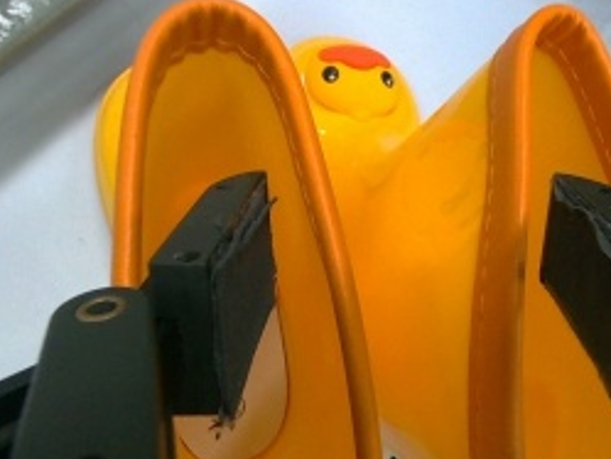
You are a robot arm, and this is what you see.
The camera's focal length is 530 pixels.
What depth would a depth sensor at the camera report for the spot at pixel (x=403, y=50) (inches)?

Its depth is about 12.8 inches.

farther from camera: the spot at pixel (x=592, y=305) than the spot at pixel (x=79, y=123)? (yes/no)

No.

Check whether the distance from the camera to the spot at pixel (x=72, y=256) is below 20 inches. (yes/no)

Yes.

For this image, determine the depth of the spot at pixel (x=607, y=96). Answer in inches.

Looks like 5.2 inches.

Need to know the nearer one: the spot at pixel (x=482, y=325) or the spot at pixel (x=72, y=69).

That's the spot at pixel (x=482, y=325).

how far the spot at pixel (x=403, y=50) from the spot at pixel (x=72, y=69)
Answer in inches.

roughly 7.3 inches

